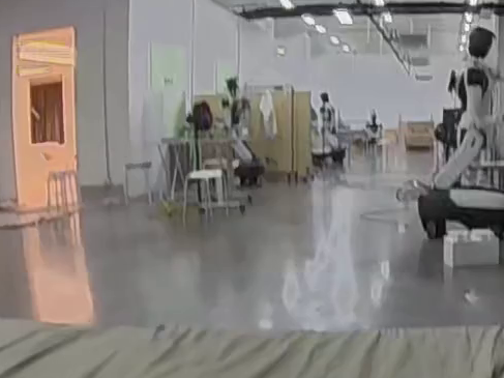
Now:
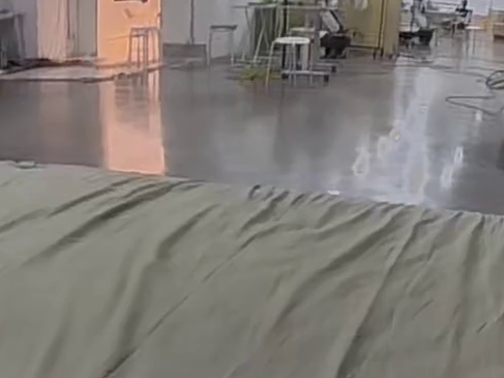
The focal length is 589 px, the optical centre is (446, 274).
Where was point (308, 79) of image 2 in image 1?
[225, 210]
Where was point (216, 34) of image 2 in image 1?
[132, 173]
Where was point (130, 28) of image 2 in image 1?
[49, 171]
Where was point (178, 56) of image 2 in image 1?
[96, 197]
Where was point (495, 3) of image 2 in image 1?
[404, 115]
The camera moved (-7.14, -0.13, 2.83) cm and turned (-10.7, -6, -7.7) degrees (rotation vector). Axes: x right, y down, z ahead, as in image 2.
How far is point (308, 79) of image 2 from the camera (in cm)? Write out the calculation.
Same point in image 1: (225, 210)
Lens distortion: too large to triangulate
Depth by eye ≈ 542.7 cm
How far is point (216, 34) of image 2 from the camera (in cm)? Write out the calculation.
Same point in image 1: (132, 173)
Lens distortion: too large to triangulate
Depth by eye ≈ 607.8 cm
